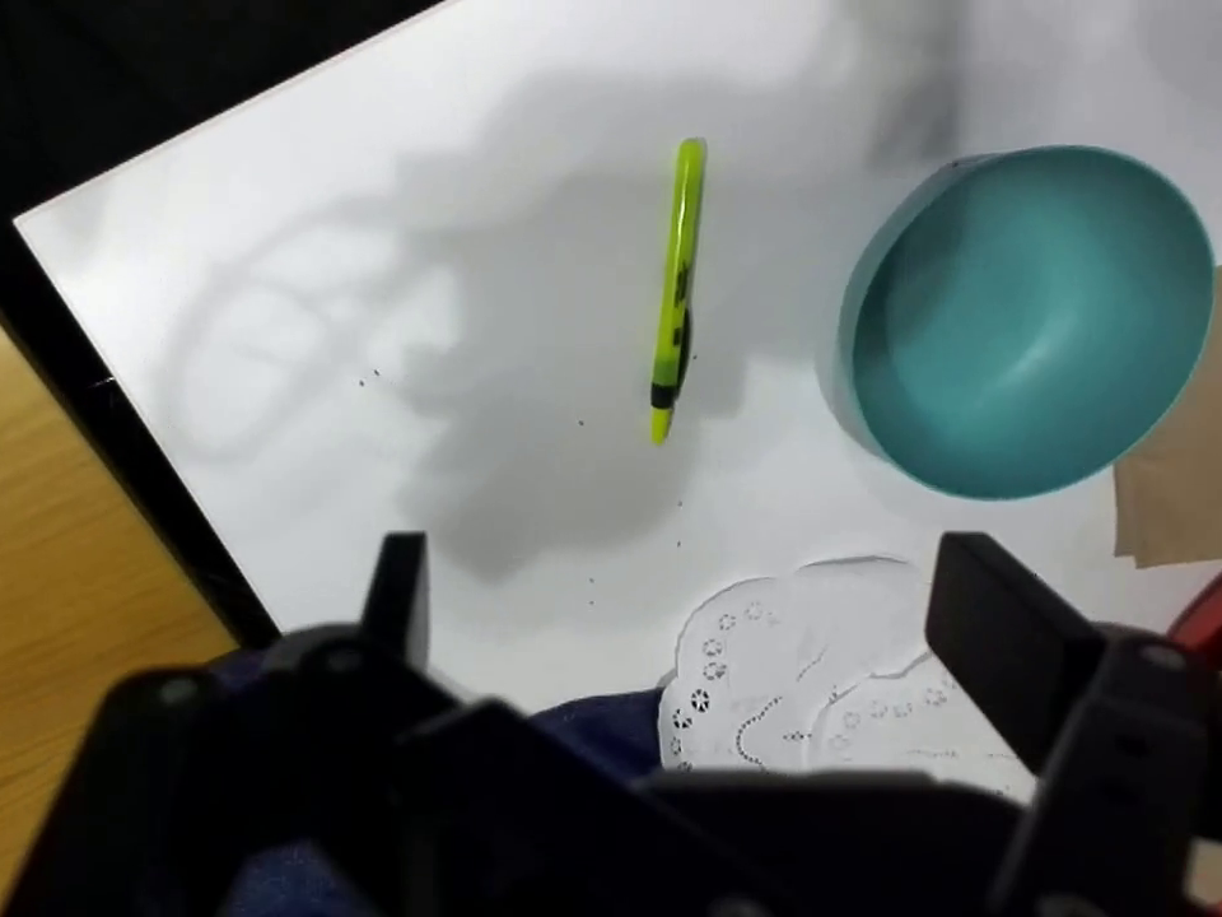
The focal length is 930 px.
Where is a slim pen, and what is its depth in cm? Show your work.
Location: (676, 292)
Endpoints: (661, 443), (695, 139)
Span in the image = √((695 − 661)² + (443 − 139)²) = 306 px
Physical span ≈ 15.7 cm
Depth = focal length × physical span ÷ span in the image = 930 × 15.7 ÷ 306 = 47.7 cm
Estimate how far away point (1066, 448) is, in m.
0.48
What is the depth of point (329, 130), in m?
0.45
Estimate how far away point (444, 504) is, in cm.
52.5
